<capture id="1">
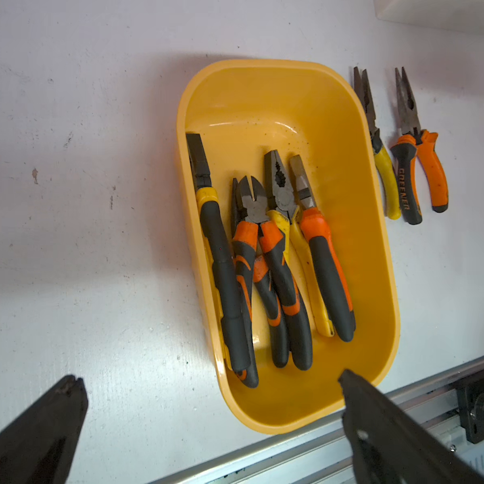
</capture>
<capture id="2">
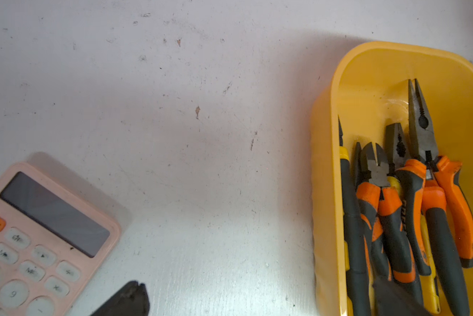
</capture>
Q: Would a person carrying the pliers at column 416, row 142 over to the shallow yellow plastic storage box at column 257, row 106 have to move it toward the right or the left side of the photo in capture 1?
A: left
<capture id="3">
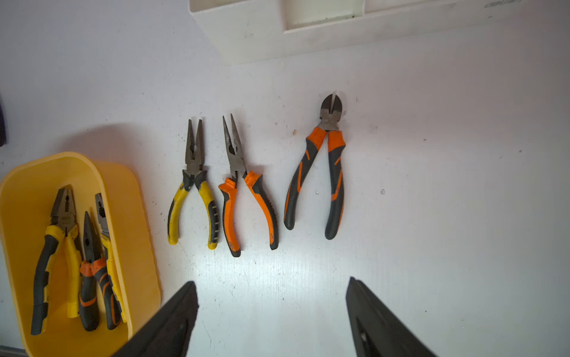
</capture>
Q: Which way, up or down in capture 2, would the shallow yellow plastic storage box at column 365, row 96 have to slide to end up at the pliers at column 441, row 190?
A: down
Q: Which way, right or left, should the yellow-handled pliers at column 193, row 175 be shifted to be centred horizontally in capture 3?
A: right
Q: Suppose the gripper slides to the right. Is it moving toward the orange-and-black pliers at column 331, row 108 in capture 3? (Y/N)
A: Y
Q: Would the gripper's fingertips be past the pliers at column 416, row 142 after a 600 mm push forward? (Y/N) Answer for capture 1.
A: Y
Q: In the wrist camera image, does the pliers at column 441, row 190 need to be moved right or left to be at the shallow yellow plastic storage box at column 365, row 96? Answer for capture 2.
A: left
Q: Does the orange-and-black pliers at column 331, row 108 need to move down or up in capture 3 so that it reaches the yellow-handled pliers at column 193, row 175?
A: down
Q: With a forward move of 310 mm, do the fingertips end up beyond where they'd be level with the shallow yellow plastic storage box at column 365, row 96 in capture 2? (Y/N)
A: Y
